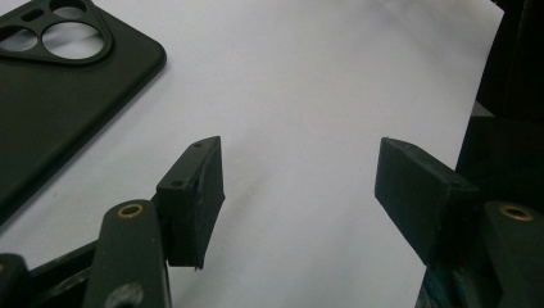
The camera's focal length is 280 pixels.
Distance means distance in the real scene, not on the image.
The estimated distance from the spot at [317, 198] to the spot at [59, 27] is 18.6 cm.
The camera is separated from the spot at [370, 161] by 20.7 cm.
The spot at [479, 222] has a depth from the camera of 6.6 cm.
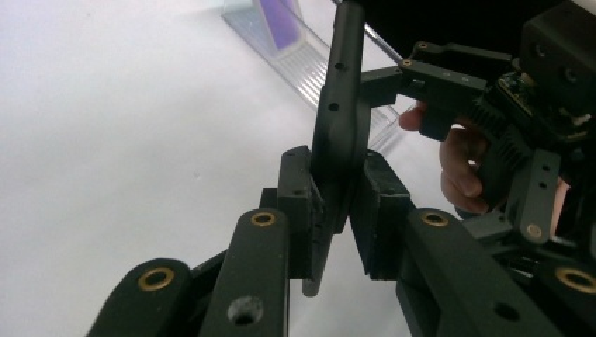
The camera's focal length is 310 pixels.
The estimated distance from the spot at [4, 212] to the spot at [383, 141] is 36.4 cm.
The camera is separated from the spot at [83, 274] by 19.7 cm.
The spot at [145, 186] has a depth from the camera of 24.1 cm.
